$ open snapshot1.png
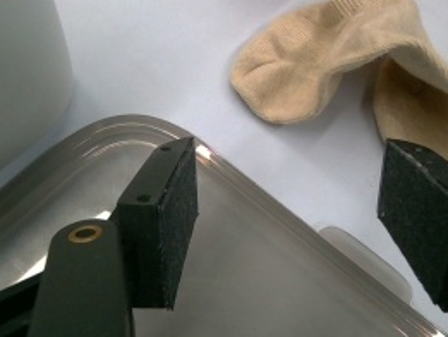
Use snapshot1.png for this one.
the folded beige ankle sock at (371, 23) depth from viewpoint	12.9 cm.
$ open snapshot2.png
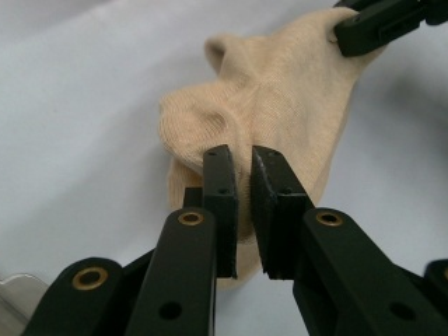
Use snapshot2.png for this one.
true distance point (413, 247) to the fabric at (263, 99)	14.2 cm.
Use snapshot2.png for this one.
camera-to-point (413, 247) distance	18.8 cm.
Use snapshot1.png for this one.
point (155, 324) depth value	12.6 cm.
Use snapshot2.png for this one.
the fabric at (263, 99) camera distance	11.8 cm.
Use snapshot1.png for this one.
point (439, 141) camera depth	15.7 cm.
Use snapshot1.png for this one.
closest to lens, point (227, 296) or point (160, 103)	Point (227, 296).
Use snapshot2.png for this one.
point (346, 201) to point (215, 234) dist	13.6 cm.
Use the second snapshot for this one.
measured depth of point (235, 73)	12.7 cm.
